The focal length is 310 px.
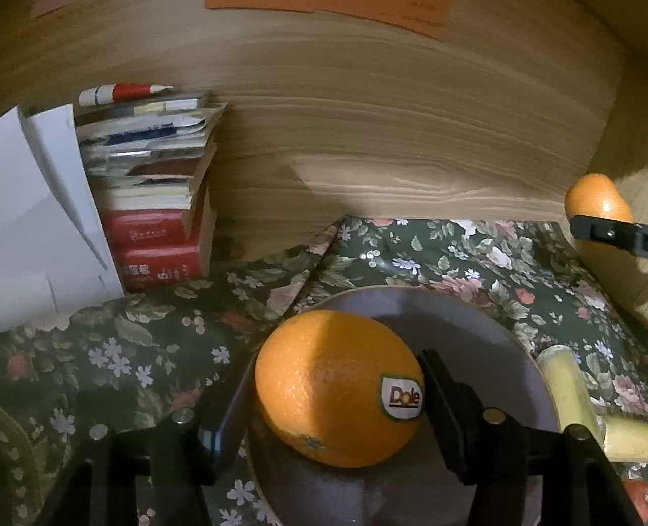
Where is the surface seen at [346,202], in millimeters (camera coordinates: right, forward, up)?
(23, 319, 63)

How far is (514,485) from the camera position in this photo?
0.04 meters

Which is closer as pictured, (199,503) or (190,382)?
(199,503)

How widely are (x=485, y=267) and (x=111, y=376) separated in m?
0.34

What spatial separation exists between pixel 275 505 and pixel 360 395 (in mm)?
80

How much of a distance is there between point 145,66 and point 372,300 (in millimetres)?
263

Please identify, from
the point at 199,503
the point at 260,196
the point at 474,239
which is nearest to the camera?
the point at 199,503

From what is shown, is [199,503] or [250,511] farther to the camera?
[250,511]

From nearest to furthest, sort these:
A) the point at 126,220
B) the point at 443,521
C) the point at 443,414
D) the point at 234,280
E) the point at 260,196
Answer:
the point at 443,414, the point at 443,521, the point at 126,220, the point at 234,280, the point at 260,196

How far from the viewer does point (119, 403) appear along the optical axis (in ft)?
0.46

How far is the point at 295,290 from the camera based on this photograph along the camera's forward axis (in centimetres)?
22.5

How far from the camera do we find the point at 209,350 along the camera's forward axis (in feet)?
0.56

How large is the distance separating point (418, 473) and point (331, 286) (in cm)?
15.8

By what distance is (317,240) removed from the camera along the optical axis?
0.27 m

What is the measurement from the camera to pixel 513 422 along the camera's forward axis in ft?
0.20

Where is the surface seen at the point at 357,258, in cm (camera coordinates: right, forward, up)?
(3.2, 28.9, 0.4)

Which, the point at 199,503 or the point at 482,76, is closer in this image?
the point at 199,503

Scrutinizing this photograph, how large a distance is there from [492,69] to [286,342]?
1.050 ft

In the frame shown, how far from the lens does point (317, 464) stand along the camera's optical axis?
134mm

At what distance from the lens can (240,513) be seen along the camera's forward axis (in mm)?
113

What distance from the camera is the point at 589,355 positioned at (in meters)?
0.21

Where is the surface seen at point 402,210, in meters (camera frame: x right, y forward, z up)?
(0.088, 0.339, 0.060)

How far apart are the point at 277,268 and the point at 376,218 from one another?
124mm
